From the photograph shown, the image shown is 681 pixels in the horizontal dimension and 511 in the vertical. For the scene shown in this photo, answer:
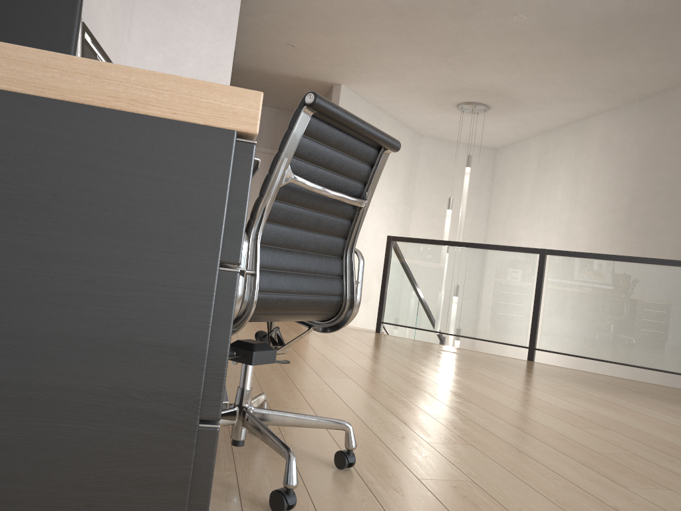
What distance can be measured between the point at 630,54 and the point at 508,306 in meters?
2.38

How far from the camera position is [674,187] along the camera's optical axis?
5.44m

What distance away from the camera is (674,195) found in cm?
543

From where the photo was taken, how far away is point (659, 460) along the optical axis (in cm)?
233

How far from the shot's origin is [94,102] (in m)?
0.53

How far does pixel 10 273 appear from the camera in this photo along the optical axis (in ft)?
1.71

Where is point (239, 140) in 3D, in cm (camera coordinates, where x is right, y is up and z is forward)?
(-10, 11, 57)

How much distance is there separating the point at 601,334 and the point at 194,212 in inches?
198

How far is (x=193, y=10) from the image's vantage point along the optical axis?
11.4 feet

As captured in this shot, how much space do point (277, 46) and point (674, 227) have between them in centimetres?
410

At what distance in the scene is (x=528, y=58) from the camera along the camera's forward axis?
5346 millimetres

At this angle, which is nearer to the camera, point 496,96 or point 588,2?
point 588,2

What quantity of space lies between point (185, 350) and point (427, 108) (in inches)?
279

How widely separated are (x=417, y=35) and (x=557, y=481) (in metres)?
4.18

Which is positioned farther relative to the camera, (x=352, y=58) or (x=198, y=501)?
(x=352, y=58)

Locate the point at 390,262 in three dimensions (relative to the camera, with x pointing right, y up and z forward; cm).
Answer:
(52, -7, 606)

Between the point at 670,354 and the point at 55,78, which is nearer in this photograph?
the point at 55,78

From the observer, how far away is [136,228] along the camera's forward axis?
545 millimetres

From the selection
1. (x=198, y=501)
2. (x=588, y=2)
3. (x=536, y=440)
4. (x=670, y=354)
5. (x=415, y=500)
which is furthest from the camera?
(x=670, y=354)

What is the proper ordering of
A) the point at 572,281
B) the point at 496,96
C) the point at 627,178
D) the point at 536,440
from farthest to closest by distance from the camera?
the point at 496,96, the point at 627,178, the point at 572,281, the point at 536,440

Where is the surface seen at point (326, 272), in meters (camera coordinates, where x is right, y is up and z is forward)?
(-0.04, -0.05, 1.71)

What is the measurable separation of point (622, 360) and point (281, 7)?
4.06 metres

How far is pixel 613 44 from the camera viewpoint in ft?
15.9
